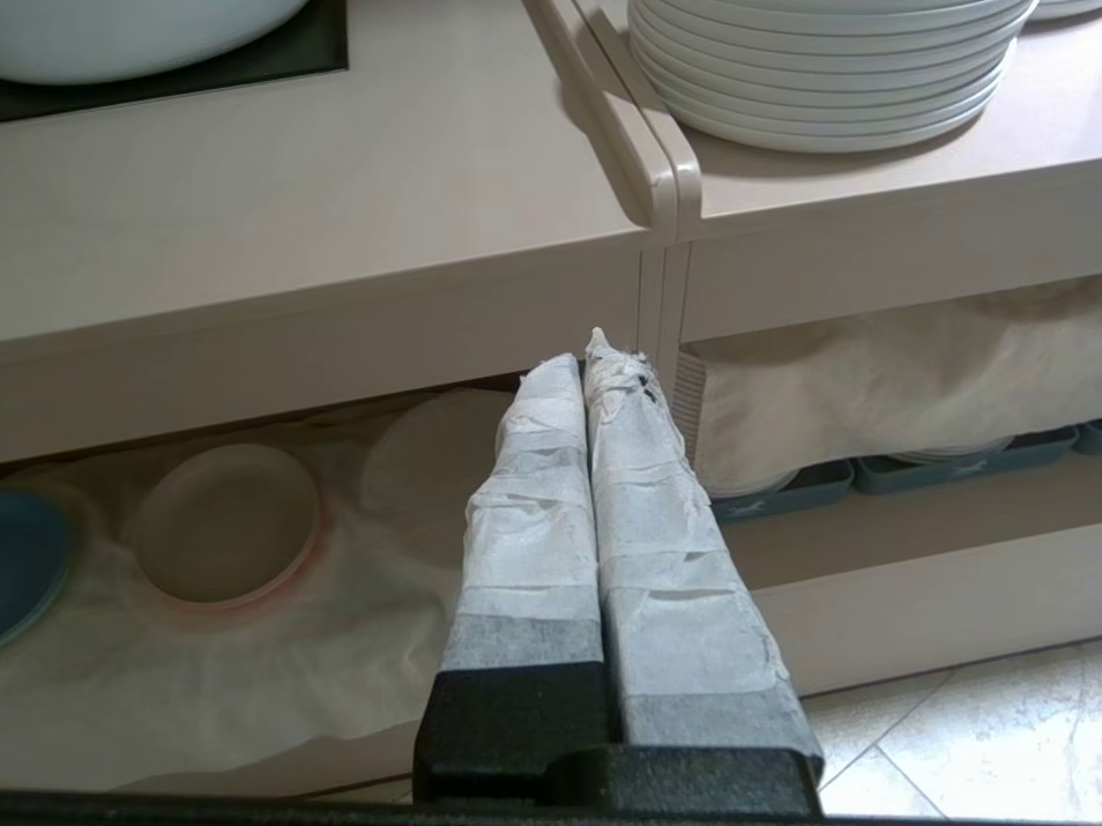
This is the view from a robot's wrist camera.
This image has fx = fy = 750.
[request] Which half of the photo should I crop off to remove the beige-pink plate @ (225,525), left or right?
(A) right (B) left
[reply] (B)
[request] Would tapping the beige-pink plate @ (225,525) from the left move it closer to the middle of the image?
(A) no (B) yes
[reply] (B)
